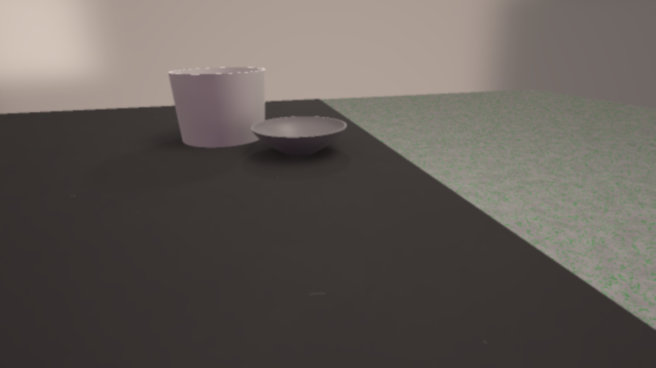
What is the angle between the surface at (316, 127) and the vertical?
47°
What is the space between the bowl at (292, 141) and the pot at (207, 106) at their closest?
21 millimeters
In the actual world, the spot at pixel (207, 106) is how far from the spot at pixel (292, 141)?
137 millimeters
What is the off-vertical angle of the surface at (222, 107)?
4°
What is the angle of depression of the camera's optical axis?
21°
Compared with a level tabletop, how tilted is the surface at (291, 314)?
0°
